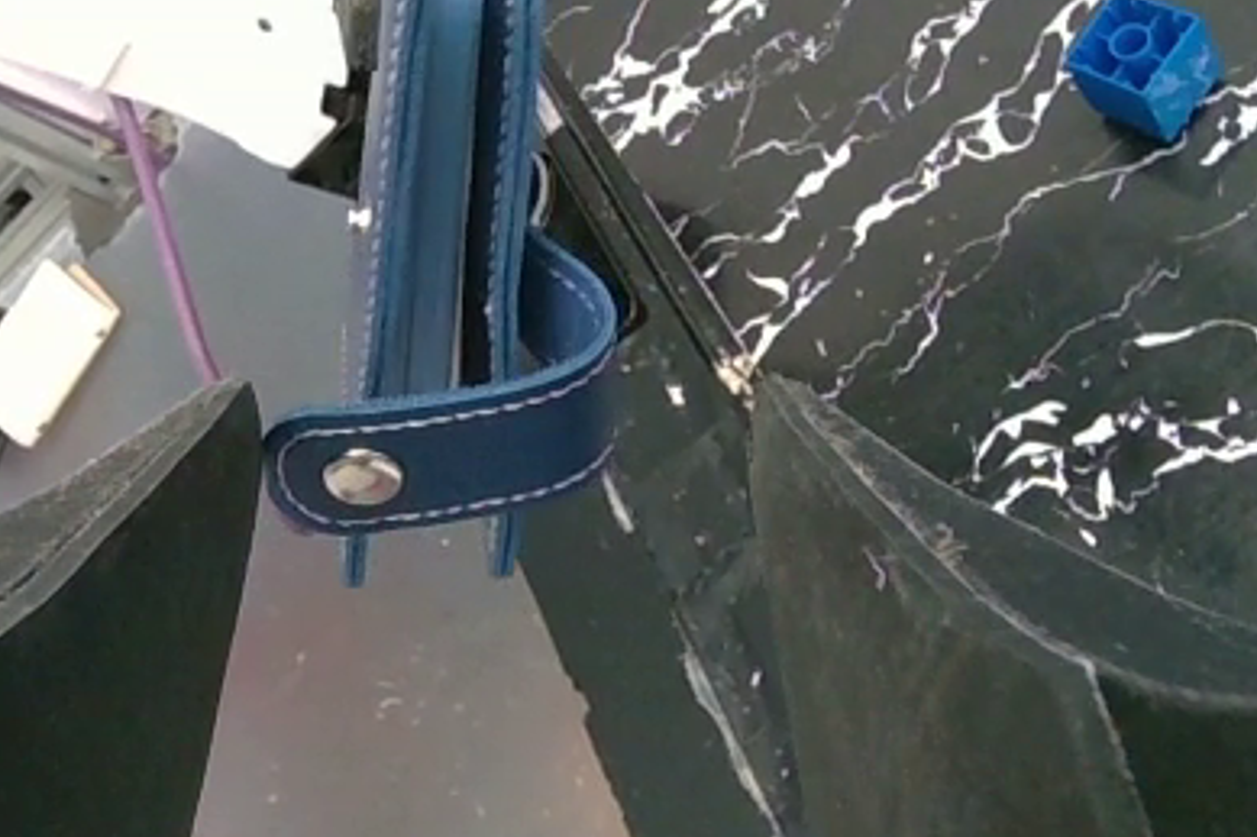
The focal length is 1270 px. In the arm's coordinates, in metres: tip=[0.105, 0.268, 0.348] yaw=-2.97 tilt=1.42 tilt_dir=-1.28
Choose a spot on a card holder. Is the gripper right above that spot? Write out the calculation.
Card holder: pixel (483, 340)
Going straight down, the gripper lands at: (549, 430)
Gap right in the image ≈ -0.006 m
Gap up in the image ≈ 0.011 m
Image right, in the arm's axes = (cos(yaw), sin(yaw)) = (cos(-2.97), sin(-2.97)) = (-0.985, -0.171)
Image up, in the arm's axes = (-sin(yaw), cos(yaw)) = (0.171, -0.985)
Move = gap right × image right + gap up × image up = -0.006 × (-0.985, -0.171) + 0.011 × (0.171, -0.985) = (0.008, -0.010) m
New position = tip + move = (0.105, 0.268) + (0.008, -0.010) = (0.113, 0.258) m
Length of the move = √(0.008² + (-0.010)²) = 0.013 m
Lined up (within 0.02 m)? 0.013 < 0.02, so yes
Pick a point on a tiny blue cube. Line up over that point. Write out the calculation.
Tiny blue cube: pixel (1142, 63)
Going straight down, the gripper lands at: (549, 430)
Gap right in the image ≈ 0.046 m
Gap up in the image ≈ 0.209 m
Image right, in the arm's axes = (cos(yaw), sin(yaw)) = (cos(-2.97), sin(-2.97)) = (-0.985, -0.171)
Image up, in the arm's axes = (-sin(yaw), cos(yaw)) = (0.171, -0.985)
Move = gap right × image right + gap up × image up = 0.046 × (-0.985, -0.171) + 0.209 × (0.171, -0.985) = (-0.010, -0.214) m
New position = tip + move = (0.105, 0.268) + (-0.010, -0.214) = (0.095, 0.054) m
Length of the move = √((-0.010)² + (-0.214)²) = 0.214 m
Lined up to begin with (within 0.02 m)? 0.214 ≥ 0.02, so no
